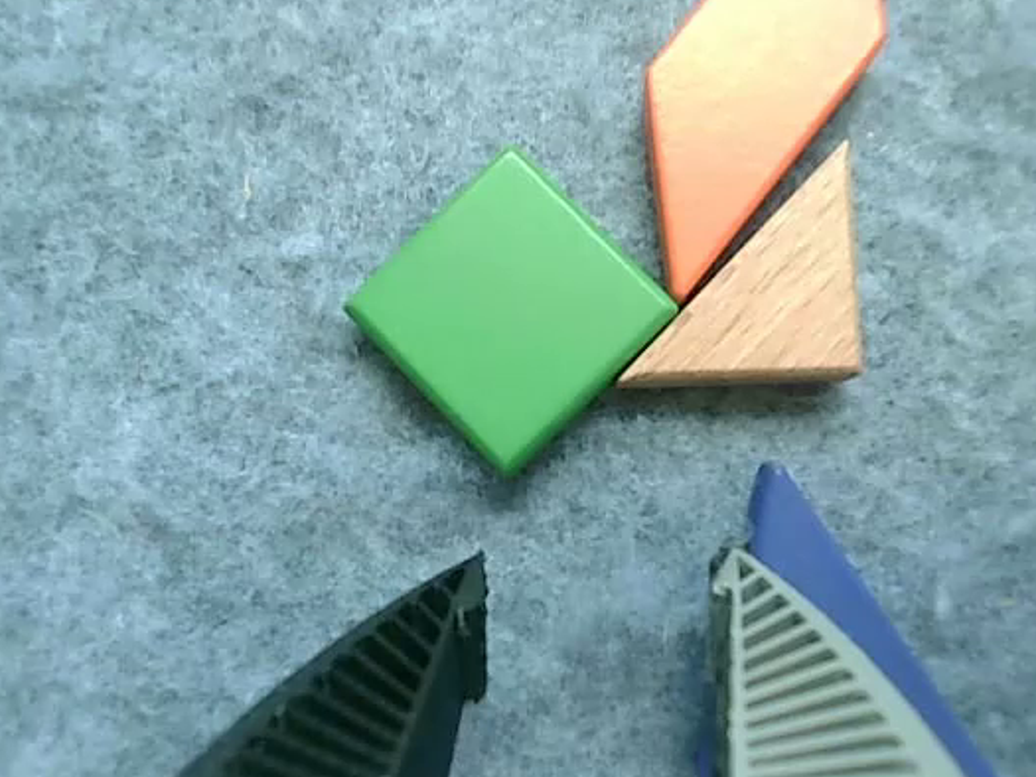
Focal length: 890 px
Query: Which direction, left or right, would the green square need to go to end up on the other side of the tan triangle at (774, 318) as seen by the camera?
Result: Right
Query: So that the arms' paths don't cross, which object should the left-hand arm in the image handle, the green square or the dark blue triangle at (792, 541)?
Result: The green square
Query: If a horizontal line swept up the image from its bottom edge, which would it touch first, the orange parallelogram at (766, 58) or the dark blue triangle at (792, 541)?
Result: The dark blue triangle
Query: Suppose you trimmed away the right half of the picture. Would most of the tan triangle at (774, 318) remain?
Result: No
